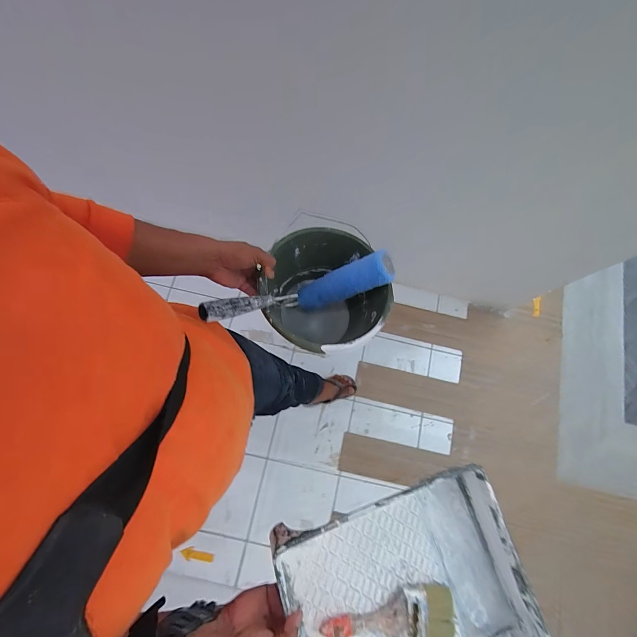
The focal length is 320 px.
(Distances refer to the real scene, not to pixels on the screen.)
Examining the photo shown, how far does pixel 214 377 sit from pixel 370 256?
0.349 metres

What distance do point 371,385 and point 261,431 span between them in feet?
1.642

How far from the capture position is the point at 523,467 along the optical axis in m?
1.321

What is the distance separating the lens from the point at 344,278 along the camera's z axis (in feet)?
2.020

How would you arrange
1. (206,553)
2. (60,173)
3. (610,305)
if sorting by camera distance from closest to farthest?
(60,173), (206,553), (610,305)

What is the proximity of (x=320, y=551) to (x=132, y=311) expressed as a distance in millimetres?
461

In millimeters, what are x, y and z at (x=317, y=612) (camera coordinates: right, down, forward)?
(-1, 426, 459)

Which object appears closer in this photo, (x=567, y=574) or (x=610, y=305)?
(x=567, y=574)

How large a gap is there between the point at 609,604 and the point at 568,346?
3.177 ft

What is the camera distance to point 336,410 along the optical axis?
1336 mm

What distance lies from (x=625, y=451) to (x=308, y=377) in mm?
1366

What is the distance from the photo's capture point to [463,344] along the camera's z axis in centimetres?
143.0

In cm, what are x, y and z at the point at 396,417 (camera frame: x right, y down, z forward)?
(33.1, 42.1, 134.3)

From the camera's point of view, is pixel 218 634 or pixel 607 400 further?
pixel 607 400

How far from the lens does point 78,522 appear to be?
7.04 inches

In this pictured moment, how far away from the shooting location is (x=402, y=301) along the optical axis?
1.443 metres

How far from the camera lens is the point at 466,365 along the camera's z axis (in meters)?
1.410

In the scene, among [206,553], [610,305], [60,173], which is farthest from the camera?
[610,305]

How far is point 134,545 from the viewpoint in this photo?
0.212 metres

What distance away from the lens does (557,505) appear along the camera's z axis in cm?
125.9

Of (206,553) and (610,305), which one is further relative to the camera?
(610,305)

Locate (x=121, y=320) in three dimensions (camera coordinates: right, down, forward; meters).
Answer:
(-0.137, 0.001, 0.221)

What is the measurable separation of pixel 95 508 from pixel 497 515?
0.575 meters
